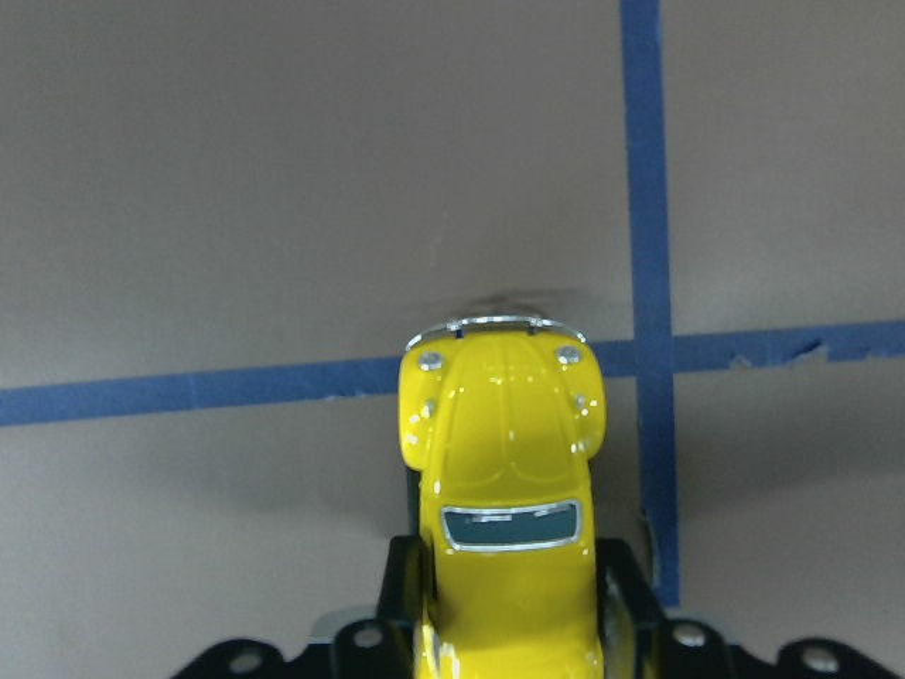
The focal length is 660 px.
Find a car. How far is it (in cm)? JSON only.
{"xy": [504, 481], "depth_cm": 13.7}
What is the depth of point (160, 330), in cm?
17.4
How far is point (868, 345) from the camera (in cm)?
17.8
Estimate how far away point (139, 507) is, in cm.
18.3
